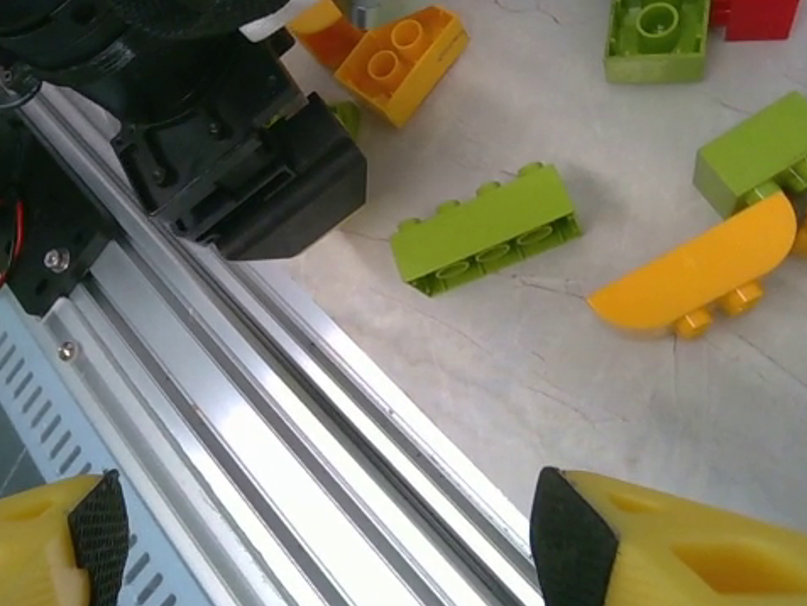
If a wiper moved leftward across the whole photo, which would it pass later, the green brick at 521,219 or the curved yellow-orange plastic brick at 669,295?
the green brick
Keeping the curved yellow-orange plastic brick at 669,295 visible while masking the green brick at 521,219, from which side of the image should a card slide in: left or right?
left
